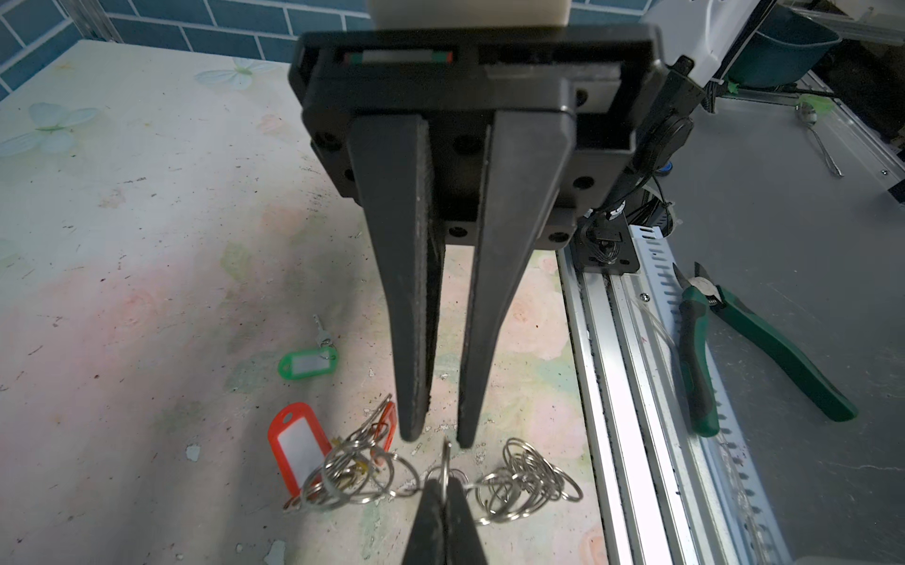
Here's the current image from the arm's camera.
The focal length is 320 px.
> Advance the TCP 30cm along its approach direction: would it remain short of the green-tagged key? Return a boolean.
False
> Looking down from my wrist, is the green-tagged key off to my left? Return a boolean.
True
